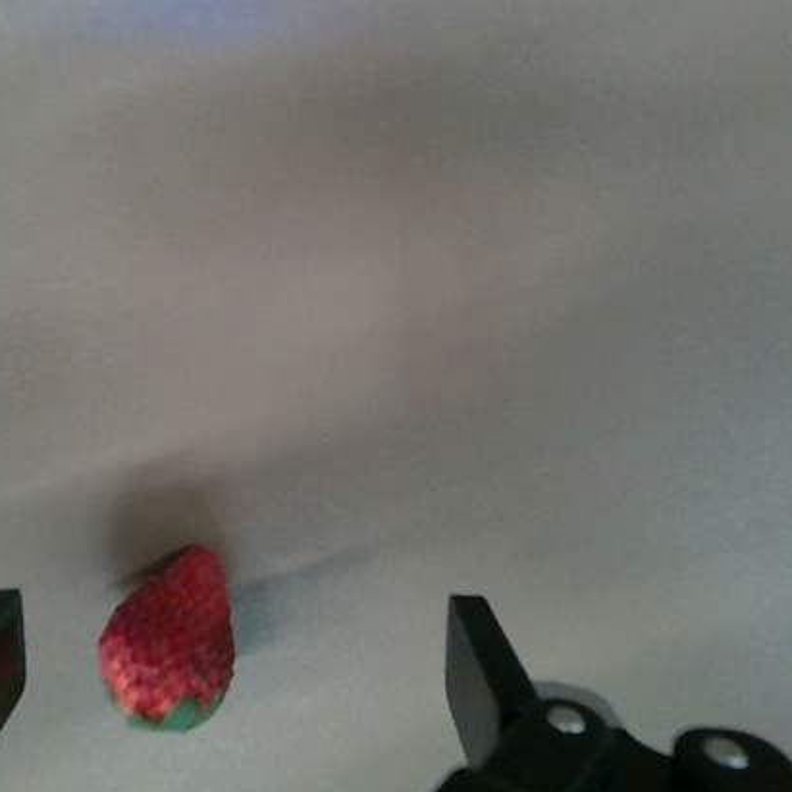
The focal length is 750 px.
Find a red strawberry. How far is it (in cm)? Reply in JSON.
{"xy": [164, 644], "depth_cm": 16.6}
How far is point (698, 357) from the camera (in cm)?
17.3
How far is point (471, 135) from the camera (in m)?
0.15
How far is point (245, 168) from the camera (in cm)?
14.6
